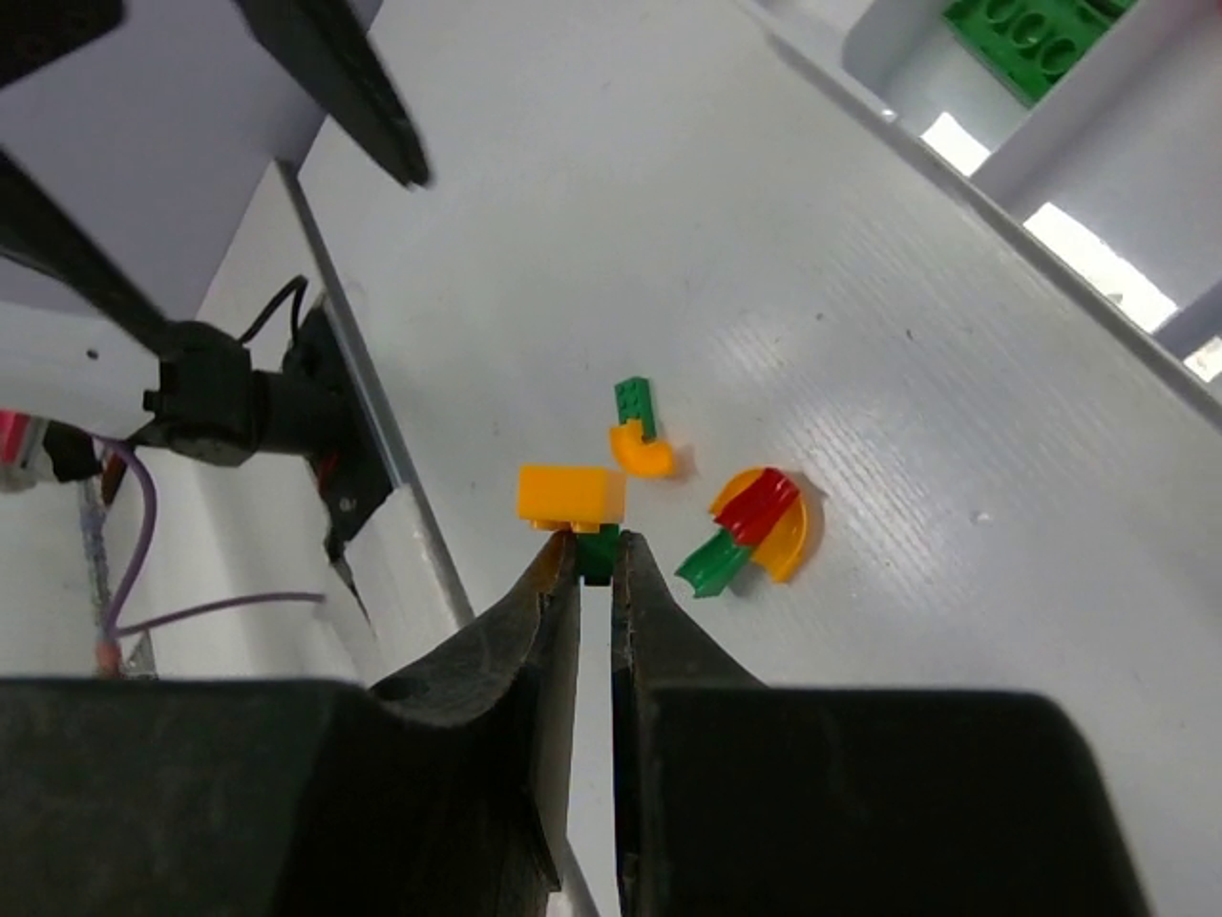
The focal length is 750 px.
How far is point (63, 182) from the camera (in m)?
0.654
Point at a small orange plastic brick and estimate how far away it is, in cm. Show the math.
Position in the image: (583, 501)
Opposite edges: (518, 499), (625, 499)
Size in the image = 625 − 518 = 107 px
Real size ≈ 1.9 cm
Distance = focal length × real size ÷ size in the image = 750 × 1.9 ÷ 107 = 13.3 cm
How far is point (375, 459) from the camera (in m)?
0.546
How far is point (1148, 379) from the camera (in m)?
0.248
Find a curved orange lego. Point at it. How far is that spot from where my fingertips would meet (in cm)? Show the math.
Where the fingertips would meet: pixel (599, 547), depth ≈ 14.9 cm
Curved orange lego: pixel (646, 459), depth ≈ 36.7 cm
Forward = object depth − fingertip depth = 36.7 − 14.9 = 21.8 cm
Right of the fingertips ≈ 1.5 cm
Down from the fingertips ≈ -1.6 cm
Total distance = √(forward² + right² + down²) = √(21.8² + 1.5² + (-1.6)²) = 21.9 cm
